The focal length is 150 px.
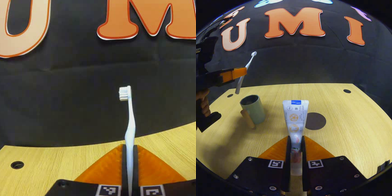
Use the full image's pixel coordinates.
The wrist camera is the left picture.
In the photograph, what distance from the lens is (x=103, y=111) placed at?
46.9cm

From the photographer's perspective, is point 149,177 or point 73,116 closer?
point 149,177

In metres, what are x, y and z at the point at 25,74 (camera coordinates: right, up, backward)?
(-0.241, 0.075, -0.419)

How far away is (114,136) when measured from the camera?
0.509 m

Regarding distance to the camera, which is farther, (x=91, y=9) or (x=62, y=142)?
(x=62, y=142)

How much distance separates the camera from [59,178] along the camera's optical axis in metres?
0.353

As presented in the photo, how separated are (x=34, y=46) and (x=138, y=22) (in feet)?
1.073

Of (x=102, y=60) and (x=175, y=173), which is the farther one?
(x=102, y=60)

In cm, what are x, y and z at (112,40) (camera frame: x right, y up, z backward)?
(3.7, 18.8, -38.4)

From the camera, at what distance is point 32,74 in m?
0.419

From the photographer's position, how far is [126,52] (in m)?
0.400

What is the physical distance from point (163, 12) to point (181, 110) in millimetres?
419

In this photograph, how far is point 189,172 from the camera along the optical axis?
27.7 cm

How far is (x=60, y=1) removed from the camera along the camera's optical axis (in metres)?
0.327

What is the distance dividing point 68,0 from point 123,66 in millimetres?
290

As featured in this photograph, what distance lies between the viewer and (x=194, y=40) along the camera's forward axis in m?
0.381

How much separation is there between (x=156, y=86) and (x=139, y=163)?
1.276 feet

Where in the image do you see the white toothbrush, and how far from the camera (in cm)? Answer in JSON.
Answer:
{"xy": [131, 130], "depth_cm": 15.4}
